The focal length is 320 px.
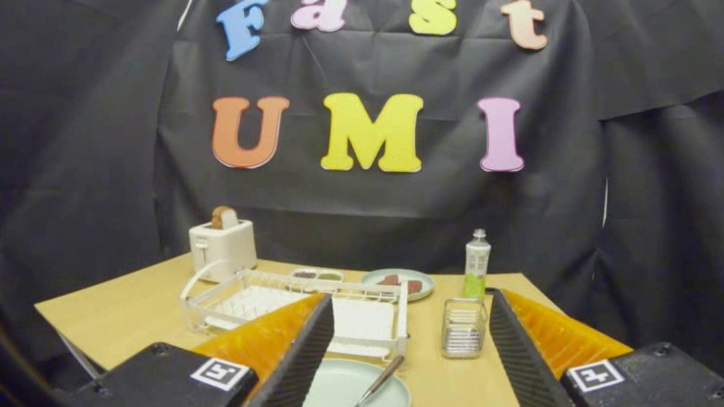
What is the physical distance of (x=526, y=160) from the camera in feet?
3.233

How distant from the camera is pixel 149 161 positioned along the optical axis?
1.037m

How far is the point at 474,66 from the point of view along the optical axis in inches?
39.07

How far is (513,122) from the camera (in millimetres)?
979

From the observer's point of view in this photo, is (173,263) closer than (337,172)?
Yes

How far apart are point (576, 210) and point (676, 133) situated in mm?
499

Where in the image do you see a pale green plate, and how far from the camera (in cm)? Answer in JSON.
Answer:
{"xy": [348, 394], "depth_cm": 36.6}

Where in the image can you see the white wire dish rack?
[286,294]

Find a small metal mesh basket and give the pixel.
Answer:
[463,327]

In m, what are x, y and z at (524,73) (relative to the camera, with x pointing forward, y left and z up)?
(0.957, -0.585, 0.546)

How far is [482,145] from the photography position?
1.003m

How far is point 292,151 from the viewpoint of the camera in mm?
1075

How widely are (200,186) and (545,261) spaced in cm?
130.7

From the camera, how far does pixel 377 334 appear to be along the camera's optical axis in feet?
1.797

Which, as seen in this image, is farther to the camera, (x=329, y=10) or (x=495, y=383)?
(x=329, y=10)

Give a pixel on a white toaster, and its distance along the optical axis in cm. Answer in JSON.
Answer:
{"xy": [222, 243], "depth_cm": 74.1}

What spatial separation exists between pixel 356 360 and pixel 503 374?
0.783 ft

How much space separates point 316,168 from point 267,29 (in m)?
0.692

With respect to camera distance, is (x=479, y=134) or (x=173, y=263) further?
(x=479, y=134)

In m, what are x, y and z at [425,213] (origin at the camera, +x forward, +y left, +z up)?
(1.036, -0.208, -0.041)

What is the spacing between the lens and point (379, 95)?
103.9cm

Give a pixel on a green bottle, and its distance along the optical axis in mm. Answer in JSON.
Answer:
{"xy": [476, 264], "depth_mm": 696}
